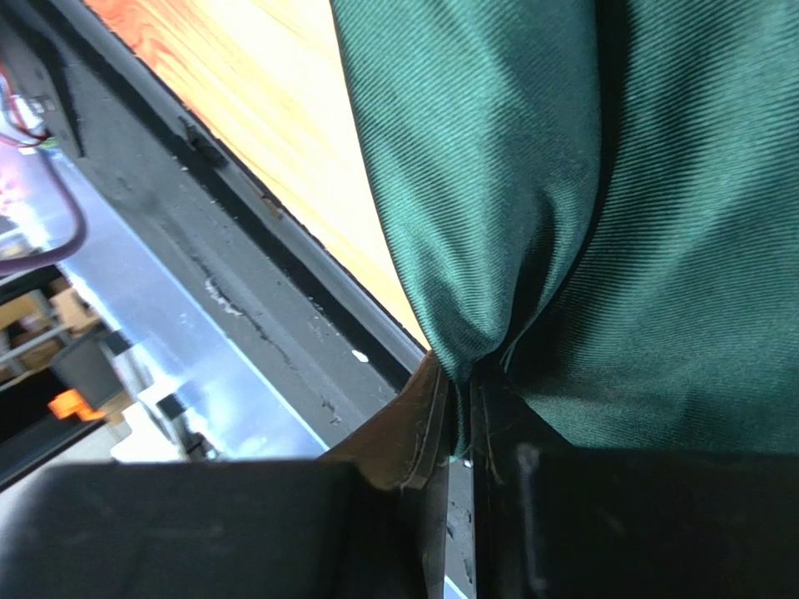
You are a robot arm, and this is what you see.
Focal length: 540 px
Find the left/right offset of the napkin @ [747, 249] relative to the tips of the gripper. Right: 0.047 m.
